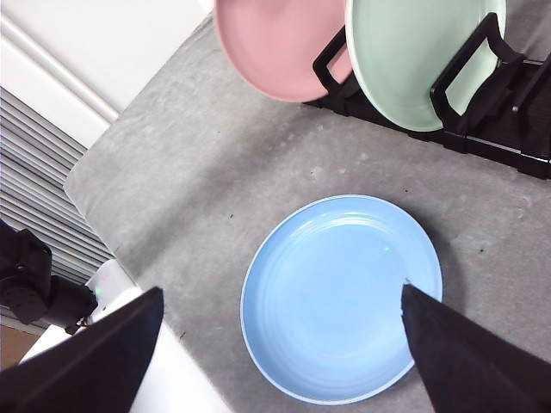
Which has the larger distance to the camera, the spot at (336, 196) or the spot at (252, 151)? the spot at (252, 151)
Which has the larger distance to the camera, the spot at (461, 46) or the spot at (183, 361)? the spot at (183, 361)
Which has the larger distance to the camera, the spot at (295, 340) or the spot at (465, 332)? the spot at (295, 340)
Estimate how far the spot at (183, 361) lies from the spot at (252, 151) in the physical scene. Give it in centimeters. 29.0 centimeters
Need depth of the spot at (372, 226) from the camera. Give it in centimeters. 39.0 centimeters
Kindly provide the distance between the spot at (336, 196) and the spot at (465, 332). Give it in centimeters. 32.2 centimeters
